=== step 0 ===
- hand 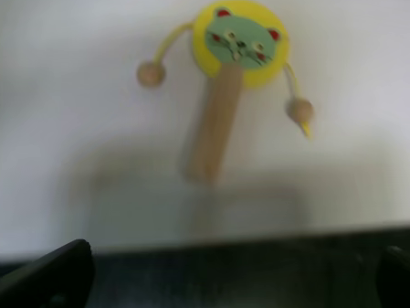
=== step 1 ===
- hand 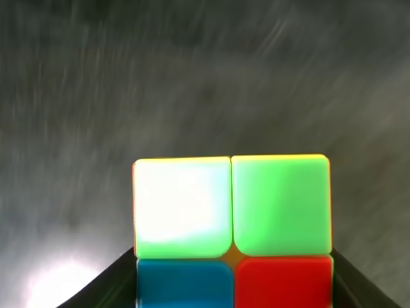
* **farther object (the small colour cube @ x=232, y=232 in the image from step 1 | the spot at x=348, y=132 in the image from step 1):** spot at x=348, y=132 in the image from step 1
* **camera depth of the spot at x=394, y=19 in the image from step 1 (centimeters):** 24.4
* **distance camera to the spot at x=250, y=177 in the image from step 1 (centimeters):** 7.7
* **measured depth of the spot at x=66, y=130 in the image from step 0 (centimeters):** 13.8
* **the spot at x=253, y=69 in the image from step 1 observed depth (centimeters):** 22.8
